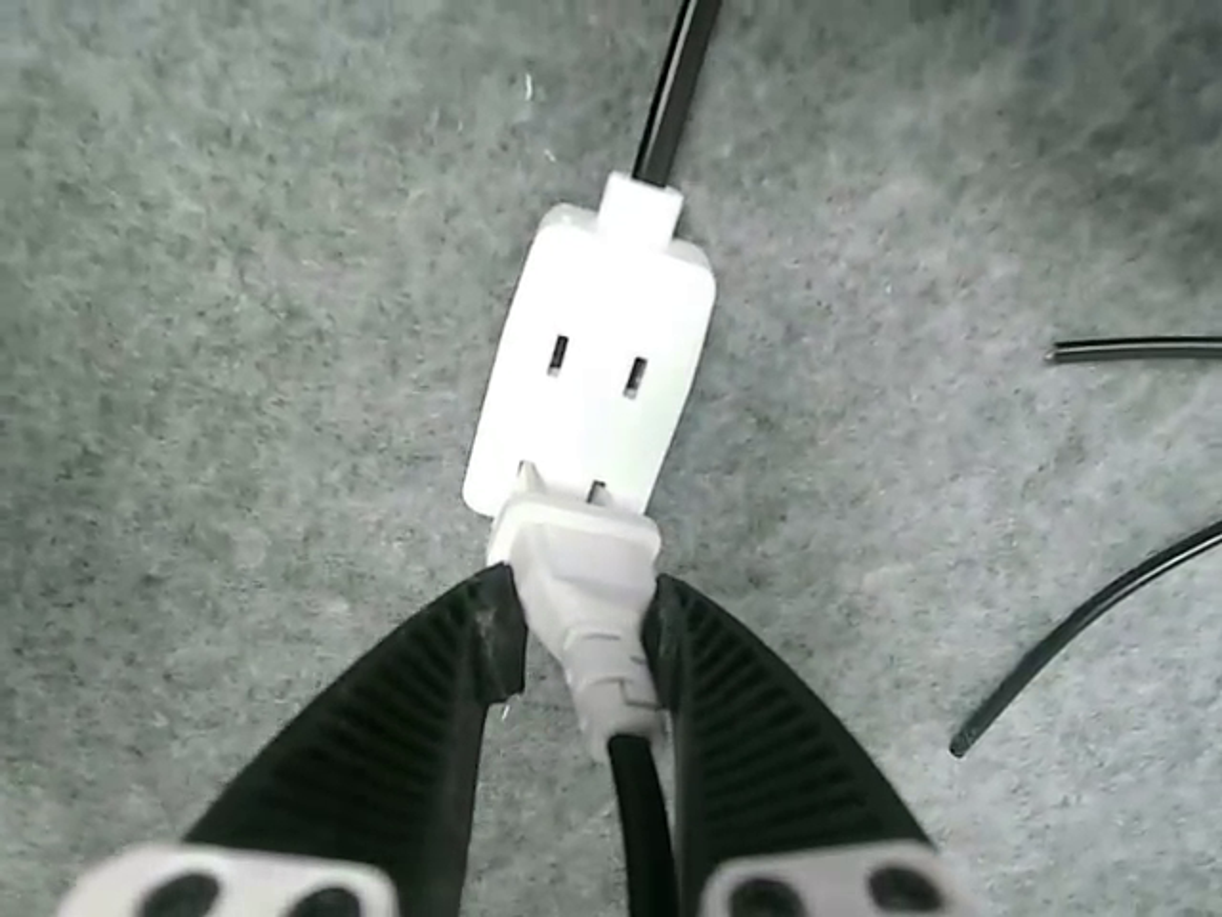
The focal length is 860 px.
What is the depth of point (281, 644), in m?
0.161
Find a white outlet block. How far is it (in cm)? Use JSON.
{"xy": [600, 344], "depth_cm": 12.7}
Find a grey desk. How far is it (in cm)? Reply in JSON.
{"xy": [231, 287], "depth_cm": 13.1}
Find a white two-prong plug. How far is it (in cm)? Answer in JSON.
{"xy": [573, 564], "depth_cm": 12.2}
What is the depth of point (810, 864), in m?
0.074
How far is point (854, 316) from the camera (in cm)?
13.4
